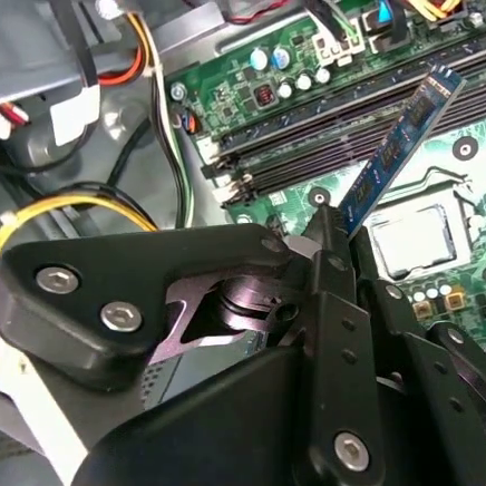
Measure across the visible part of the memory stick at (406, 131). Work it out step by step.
True size ≈ 6.0 cm
Edge pixels: (343, 219), (452, 70)
Apparent size = √((452 − 343)² + (219 − 70)²) = 185 px
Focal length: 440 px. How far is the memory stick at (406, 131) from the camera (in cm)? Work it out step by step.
Distance from the camera = focal length × true size ÷ apparent size = 440 × 6.0 ÷ 185 = 14.3 cm
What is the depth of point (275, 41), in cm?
19.2
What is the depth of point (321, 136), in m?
0.210
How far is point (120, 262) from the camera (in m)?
0.085
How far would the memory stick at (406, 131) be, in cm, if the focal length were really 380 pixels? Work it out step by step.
Distance from the camera = focal length × true size ÷ apparent size = 380 × 6.0 ÷ 185 = 12.3 cm
